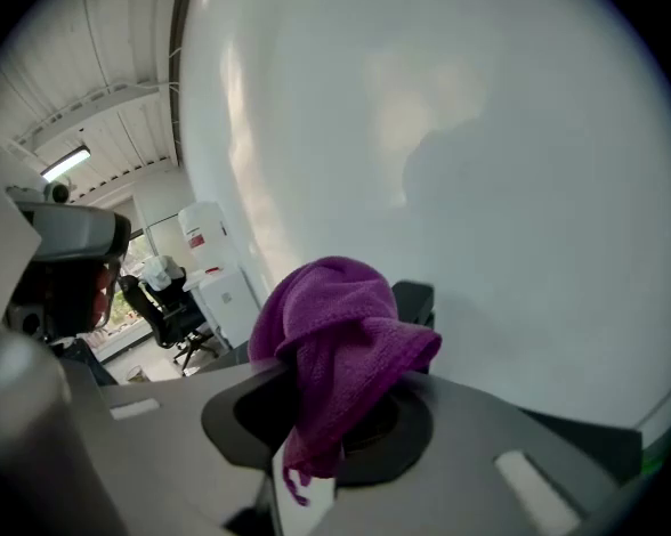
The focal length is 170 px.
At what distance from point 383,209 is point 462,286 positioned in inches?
5.01

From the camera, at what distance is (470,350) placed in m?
0.18

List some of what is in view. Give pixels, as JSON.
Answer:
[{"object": "faucet", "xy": [419, 302]}, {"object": "cloth", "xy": [340, 348]}]

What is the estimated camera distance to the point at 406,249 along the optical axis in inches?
7.93

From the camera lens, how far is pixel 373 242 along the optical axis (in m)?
0.23

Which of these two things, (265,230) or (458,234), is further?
(265,230)

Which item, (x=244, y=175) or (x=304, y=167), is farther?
(x=244, y=175)

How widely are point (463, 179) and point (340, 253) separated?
20.6 centimetres

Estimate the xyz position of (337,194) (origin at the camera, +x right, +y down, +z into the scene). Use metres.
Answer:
(0.003, -0.107, 0.241)

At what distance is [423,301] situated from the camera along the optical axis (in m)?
0.15

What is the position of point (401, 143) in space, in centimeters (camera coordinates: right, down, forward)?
(6.8, -12.8, 14.9)

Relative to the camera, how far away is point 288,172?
29.9 centimetres

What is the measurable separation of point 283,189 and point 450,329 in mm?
381

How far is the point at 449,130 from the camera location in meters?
0.11

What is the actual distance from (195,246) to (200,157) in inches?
25.28

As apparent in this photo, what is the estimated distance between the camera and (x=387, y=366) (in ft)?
0.21

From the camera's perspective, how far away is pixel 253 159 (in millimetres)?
369

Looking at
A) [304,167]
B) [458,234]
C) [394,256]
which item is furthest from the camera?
[304,167]
